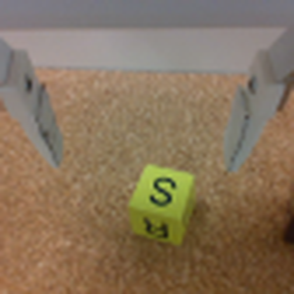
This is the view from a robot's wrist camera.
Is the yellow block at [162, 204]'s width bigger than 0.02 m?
yes
